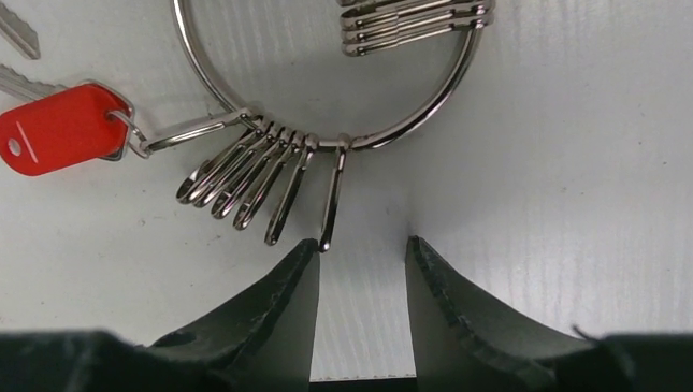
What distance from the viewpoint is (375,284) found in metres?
0.162

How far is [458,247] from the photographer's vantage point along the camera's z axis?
0.150 meters

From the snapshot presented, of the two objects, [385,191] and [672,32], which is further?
[385,191]

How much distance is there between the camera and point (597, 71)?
120mm

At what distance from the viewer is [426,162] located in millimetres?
140

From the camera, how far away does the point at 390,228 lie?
5.98 inches

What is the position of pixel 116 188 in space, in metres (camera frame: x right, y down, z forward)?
(-0.080, -0.003, 0.165)

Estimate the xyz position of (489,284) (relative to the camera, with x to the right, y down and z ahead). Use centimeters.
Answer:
(4.8, 3.0, 15.4)

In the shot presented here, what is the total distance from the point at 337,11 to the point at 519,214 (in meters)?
0.081

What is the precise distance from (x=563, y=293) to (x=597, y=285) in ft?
0.036

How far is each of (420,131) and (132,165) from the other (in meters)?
0.097

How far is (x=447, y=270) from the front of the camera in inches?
4.35

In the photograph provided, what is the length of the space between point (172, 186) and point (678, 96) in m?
0.155

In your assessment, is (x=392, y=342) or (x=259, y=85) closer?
(x=259, y=85)

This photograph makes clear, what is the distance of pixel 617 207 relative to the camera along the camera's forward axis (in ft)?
0.443

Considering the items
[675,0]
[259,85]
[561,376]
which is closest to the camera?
[561,376]

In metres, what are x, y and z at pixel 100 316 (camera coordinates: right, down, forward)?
(-0.101, 0.049, 0.194)

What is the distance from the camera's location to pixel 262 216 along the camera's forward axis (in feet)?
0.520

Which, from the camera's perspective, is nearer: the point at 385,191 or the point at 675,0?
the point at 675,0

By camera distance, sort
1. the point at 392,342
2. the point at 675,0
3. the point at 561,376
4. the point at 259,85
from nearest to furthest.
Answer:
1. the point at 561,376
2. the point at 675,0
3. the point at 259,85
4. the point at 392,342

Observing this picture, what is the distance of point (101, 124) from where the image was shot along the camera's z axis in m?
0.147

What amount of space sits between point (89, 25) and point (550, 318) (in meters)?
0.175

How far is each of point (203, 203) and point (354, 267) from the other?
0.055 m
